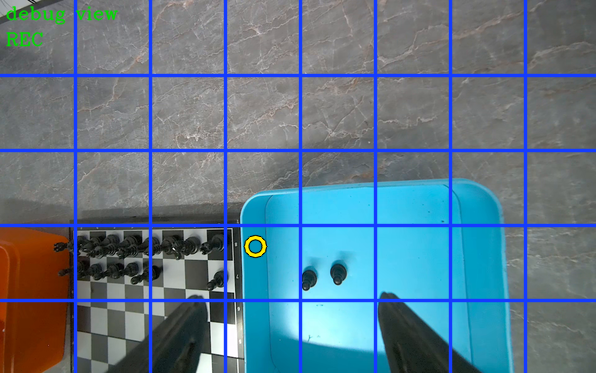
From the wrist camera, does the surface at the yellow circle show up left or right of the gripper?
Left
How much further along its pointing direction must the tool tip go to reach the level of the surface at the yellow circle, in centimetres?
9.1 centimeters
